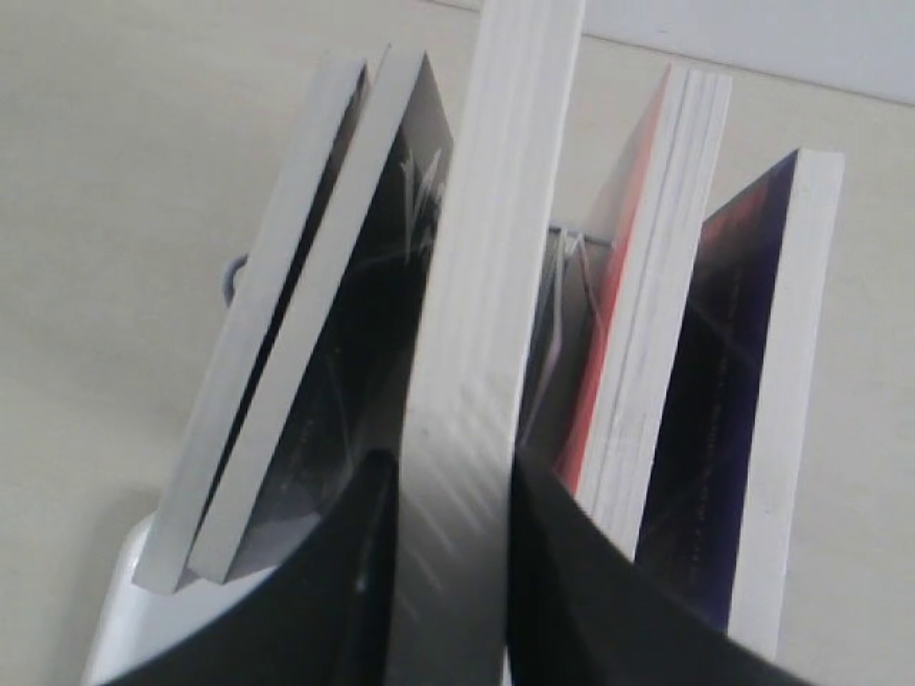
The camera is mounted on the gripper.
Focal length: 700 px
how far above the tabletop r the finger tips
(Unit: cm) 25.7 cm.
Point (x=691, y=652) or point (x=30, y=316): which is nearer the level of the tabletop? Point (x=30, y=316).
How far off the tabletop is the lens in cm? 38.1 cm.
